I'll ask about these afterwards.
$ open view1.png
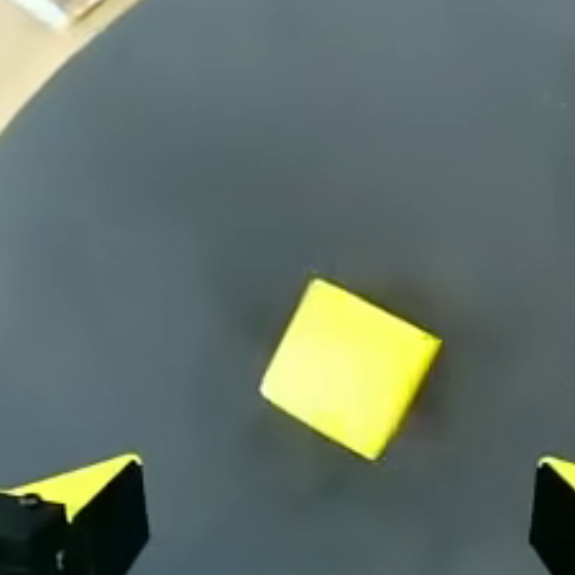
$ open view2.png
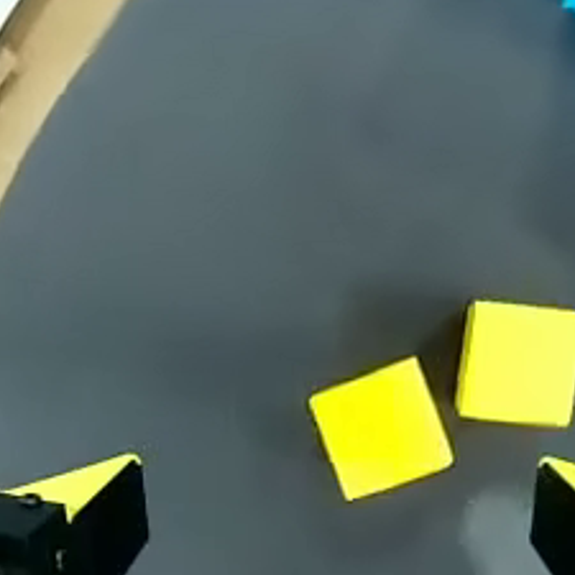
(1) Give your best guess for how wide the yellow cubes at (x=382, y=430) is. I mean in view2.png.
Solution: Maybe 0.032 meters.
